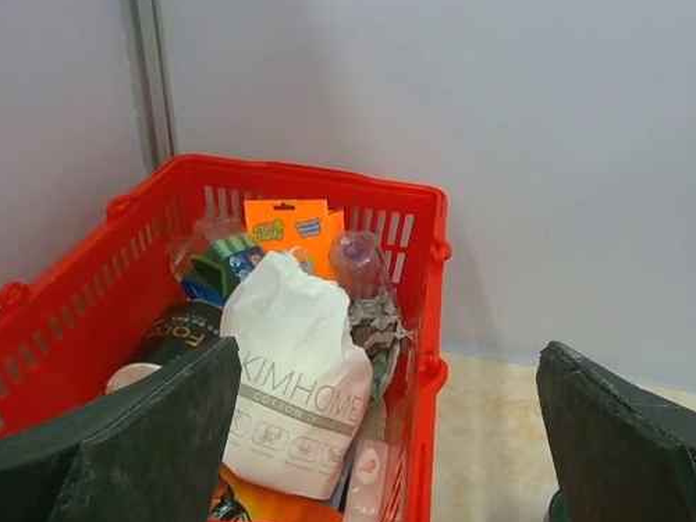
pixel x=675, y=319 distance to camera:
66 cm
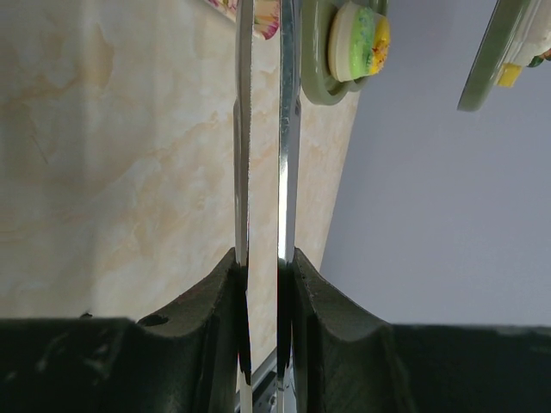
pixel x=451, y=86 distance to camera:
49 cm
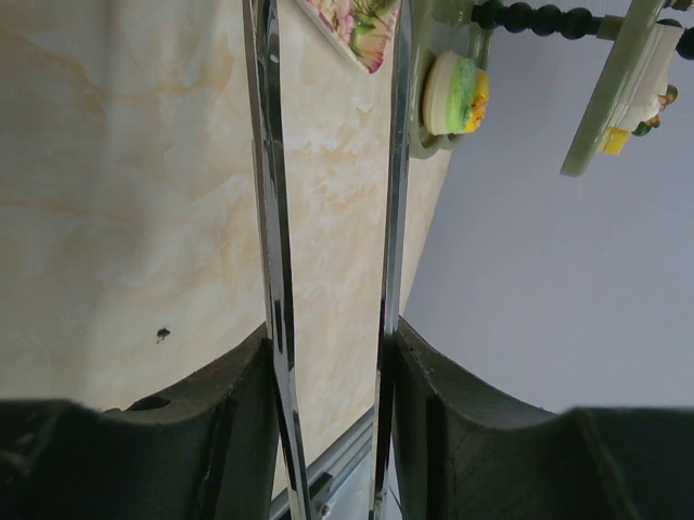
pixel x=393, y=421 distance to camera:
12 cm
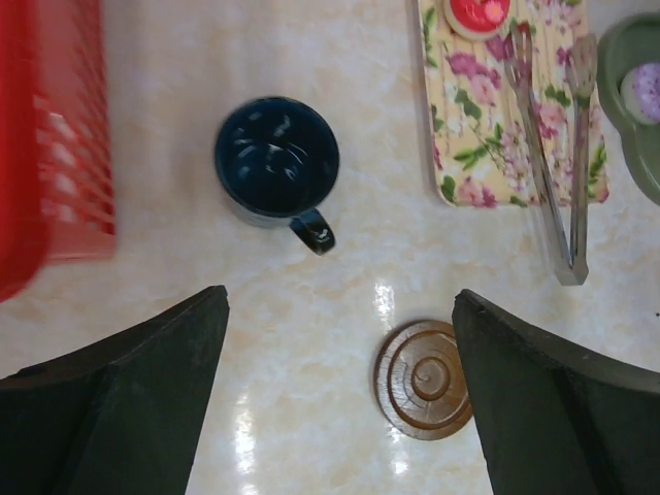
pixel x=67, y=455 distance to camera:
6 cm
